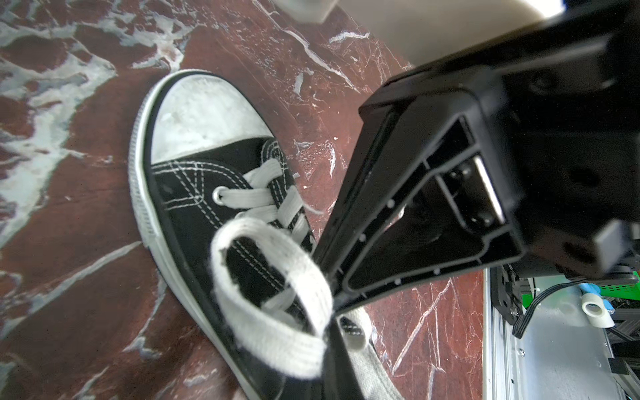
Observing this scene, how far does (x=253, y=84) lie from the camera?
0.20 metres

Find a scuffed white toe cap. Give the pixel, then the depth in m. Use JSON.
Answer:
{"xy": [204, 117], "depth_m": 0.123}

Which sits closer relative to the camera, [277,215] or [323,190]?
[277,215]

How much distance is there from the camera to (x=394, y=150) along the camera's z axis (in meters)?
0.08

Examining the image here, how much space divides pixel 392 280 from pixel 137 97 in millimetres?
182

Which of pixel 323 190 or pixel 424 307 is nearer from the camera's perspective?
pixel 323 190

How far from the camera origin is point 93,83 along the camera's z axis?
0.13 meters

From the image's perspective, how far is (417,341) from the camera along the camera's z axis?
217mm

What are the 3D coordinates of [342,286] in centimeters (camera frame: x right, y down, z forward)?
(0.9, 3.1, 8.4)

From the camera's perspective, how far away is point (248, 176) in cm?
12.9

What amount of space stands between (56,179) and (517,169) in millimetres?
200

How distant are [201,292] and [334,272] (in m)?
0.07

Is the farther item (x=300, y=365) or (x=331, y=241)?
(x=331, y=241)

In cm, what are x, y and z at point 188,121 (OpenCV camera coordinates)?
(-7.0, -3.9, 11.9)

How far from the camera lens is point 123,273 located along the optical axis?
0.12 metres

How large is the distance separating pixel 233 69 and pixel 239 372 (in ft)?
0.69

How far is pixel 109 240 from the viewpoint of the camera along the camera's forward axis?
4.57 inches

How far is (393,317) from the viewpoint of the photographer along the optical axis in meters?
0.21
